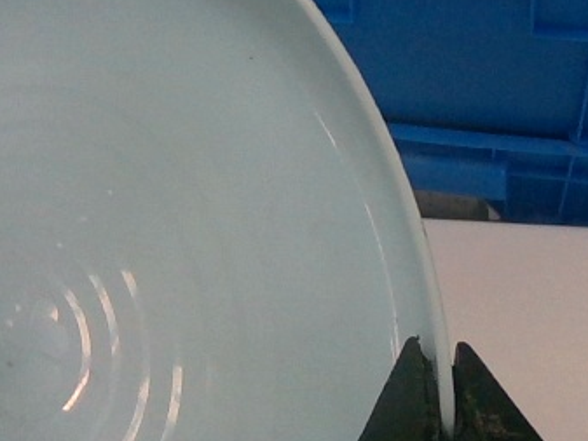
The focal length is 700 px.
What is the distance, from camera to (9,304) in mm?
141

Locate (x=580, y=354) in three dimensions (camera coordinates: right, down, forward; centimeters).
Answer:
(16.9, 8.0, 39.7)

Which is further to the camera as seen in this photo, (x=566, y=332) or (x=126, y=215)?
(x=566, y=332)

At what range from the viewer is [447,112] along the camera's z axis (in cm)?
45.9

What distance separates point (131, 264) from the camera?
5.13 inches

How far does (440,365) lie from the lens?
87 millimetres

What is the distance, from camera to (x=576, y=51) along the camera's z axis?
0.398m

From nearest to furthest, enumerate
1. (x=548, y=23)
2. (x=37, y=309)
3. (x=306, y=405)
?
1. (x=306, y=405)
2. (x=37, y=309)
3. (x=548, y=23)

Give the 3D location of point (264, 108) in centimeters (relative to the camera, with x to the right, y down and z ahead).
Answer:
(-0.5, -1.8, 11.3)

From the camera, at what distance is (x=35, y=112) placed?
138mm

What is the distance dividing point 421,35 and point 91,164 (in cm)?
32.7

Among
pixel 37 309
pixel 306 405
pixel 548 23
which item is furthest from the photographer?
pixel 548 23

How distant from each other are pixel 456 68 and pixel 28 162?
34.1cm

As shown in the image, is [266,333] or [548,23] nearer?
[266,333]

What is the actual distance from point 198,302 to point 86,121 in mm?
40

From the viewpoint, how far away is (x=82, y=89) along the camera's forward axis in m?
0.133

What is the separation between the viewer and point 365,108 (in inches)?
3.65

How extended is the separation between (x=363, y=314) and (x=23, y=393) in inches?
2.88

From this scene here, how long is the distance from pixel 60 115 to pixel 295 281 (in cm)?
5.8

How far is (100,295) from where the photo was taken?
0.438 ft

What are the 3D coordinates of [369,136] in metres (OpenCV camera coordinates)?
(0.010, -0.011, 0.095)
